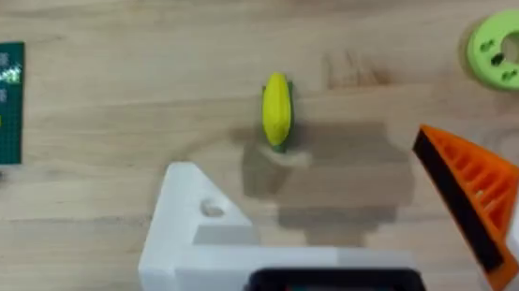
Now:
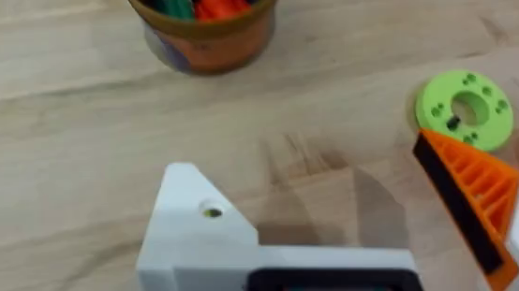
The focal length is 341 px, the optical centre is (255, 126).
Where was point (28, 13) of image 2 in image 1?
out of view
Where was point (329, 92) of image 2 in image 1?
[392, 18]
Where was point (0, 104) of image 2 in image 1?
[133, 3]
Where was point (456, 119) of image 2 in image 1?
[501, 56]
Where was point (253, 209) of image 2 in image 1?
[309, 106]
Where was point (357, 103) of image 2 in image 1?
[415, 31]
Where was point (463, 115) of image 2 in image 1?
[512, 51]
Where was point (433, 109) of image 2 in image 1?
[482, 45]
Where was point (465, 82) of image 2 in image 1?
out of view
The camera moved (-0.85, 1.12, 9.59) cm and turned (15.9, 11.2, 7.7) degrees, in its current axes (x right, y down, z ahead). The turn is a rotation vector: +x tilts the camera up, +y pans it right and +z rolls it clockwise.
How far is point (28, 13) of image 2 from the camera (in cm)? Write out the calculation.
Same point in image 1: out of view, so can't triangulate
Depth by eye ~ 37.0 cm
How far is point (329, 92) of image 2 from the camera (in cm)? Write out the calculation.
Same point in image 1: (392, 18)
Lens distortion: small
Corrected for the turn = (392, 18) rotated by (-15.9, -11.2, -7.7) degrees = (307, 108)
Parallax in x = 307 - 329 = -22 px
Pixels from centre = 307 - 255 = 52 px
Depth = (focal length * move right - pixels from centre * move ahead) / parallax = (341 * (-0.85) - 52 * 9.59) / (-22) = (-289.85 - 498.68) / (-22) = -788.53 / (-22) = 35.8 cm
